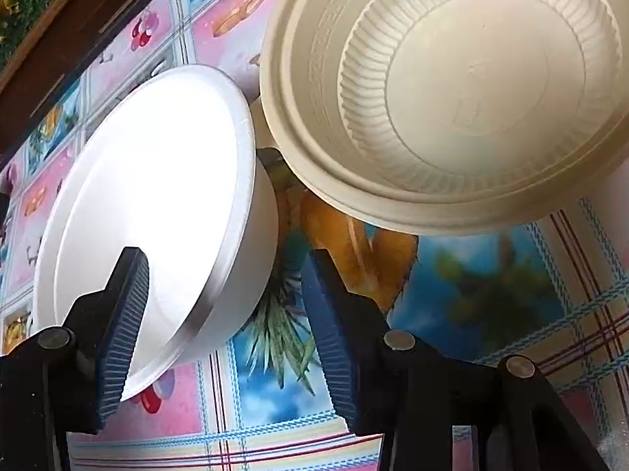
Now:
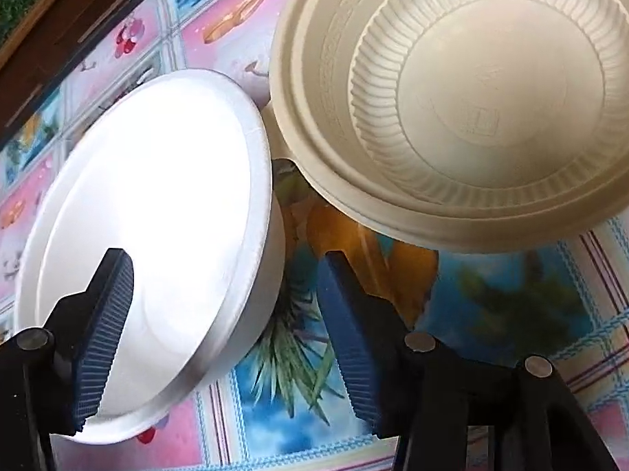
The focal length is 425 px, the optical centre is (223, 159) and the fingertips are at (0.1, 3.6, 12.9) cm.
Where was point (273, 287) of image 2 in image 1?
[263, 269]
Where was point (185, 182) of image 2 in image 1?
[188, 170]
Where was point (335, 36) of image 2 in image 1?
[324, 32]
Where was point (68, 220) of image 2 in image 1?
[82, 211]
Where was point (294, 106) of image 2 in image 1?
[282, 102]
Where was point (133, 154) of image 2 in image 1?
[140, 144]
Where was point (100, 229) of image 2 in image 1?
[113, 220]
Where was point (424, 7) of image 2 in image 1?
[414, 1]
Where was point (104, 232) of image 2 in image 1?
[116, 222]
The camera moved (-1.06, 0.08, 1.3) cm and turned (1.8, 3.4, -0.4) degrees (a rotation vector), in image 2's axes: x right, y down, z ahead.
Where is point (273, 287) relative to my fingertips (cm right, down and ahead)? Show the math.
In image 1: (263, 269)
Lens distortion: small
Without the rotation = (263, 269) rotated by (-1.8, -3.4, 0.4) degrees = (237, 283)
Parallax in x = 237 - 273 = -36 px
Pixels from centre = 237 - 223 = 14 px
Depth = (focal length · move right - pixels from centre · move ahead) / parallax = (425 · (-1.06) - 14 · 1.3) / (-36) = (-450.5 - 18.2) / (-36) = -468.7 / (-36) = 13.0 cm
Right of the camera ≈ 1.6 cm
Down from the camera ≈ 4.1 cm
Offset = (right, down, depth) - fingertips = (1.6, 4.1, 13.0) - (0.1, 3.6, 12.9) = (1.5, 0.5, 0.1) cm
Between the fingers? yes
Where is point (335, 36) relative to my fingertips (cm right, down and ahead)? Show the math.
In image 1: (324, 32)
Lens distortion: small
Without the rotation = (324, 32) rotated by (-1.8, -3.4, 0.4) degrees = (298, 48)
Parallax in x = 298 - 335 = -37 px
Pixels from centre = 298 - 223 = 75 px
Depth = (focal length · move right - pixels from centre · move ahead) / parallax = (425 · (-1.06) - 75 · 1.3) / (-37) = (-450.5 - 97.5) / (-37) = -548 / (-37) = 14.8 cm
Right of the camera ≈ 4.1 cm
Down from the camera ≈ -4.5 cm
Offset = (right, down, depth) - fingertips = (4.1, -4.5, 14.8) - (0.1, 3.6, 12.9) = (4.0, -8.1, 1.9) cm
Between the fingers? no
